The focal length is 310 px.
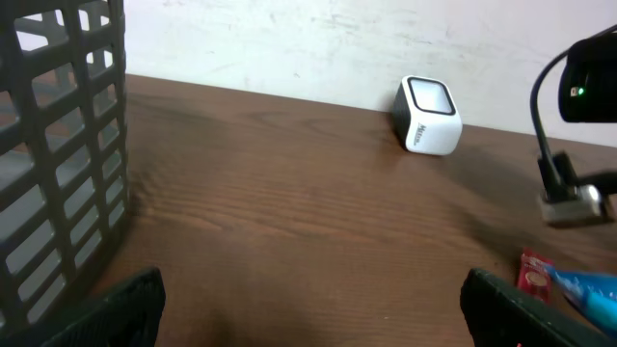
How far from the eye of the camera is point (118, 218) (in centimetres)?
24.4

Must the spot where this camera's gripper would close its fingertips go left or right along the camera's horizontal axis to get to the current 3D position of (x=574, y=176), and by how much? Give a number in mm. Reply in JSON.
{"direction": "right", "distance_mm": 211}

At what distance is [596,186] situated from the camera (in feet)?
0.792

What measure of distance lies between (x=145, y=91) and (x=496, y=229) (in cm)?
56.3

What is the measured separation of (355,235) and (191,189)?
18.6cm

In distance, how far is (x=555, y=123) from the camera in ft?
2.151

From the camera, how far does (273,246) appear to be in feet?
0.990

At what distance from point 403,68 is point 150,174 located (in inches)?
18.15

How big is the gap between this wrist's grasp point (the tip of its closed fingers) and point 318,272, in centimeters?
20.0

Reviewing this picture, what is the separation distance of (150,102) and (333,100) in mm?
318

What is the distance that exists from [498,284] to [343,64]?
53.9cm

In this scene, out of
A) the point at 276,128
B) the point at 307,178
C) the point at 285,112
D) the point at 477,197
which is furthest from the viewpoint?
the point at 285,112

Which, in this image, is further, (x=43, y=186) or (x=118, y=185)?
(x=118, y=185)

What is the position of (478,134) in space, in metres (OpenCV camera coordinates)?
(0.331, -0.079, 0.615)

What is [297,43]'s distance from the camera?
0.545 m

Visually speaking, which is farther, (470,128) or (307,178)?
(470,128)

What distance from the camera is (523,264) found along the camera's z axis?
0.334 m

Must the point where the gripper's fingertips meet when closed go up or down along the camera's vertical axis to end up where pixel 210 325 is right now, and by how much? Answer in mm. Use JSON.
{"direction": "down", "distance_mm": 78}

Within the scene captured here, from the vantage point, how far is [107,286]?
0.239m

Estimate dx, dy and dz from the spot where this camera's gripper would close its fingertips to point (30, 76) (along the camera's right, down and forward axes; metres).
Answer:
(-0.113, -0.073, 0.030)

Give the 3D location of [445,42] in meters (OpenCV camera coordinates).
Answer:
(0.240, -0.234, 0.554)

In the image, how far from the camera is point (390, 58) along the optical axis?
565 millimetres

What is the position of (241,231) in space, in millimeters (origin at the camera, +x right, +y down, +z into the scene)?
(-69, 57, 309)

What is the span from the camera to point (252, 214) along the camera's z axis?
1.088 feet

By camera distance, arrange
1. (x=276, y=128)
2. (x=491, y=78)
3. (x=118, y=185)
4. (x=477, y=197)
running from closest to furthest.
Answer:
(x=118, y=185), (x=477, y=197), (x=276, y=128), (x=491, y=78)

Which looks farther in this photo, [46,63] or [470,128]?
[470,128]

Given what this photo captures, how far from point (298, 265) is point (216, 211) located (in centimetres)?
10.4
